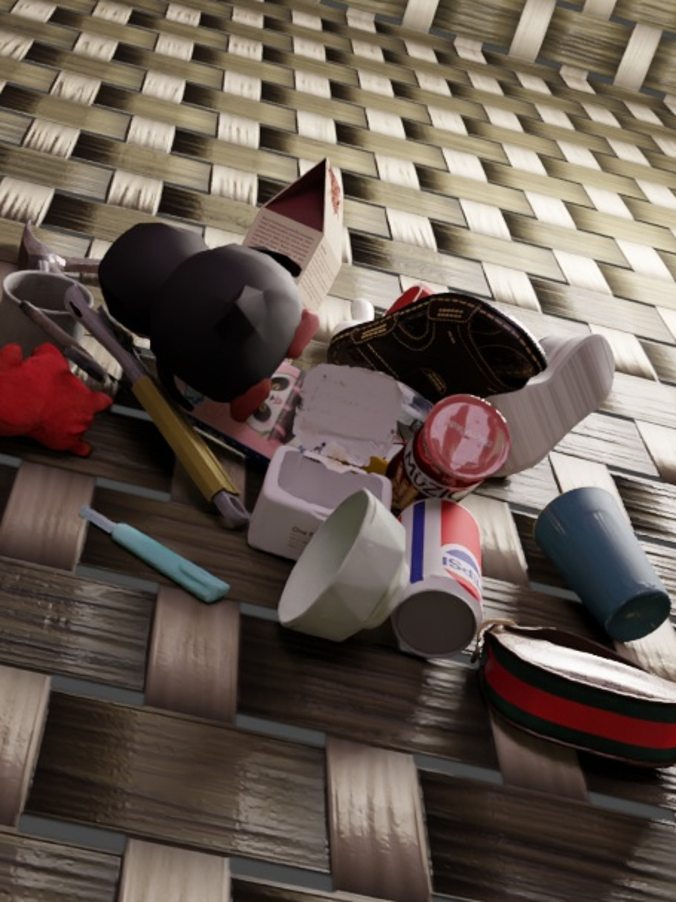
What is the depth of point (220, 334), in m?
1.103
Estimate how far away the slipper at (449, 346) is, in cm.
128.2
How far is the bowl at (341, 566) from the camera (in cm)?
100.3
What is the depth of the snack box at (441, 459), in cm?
112.4
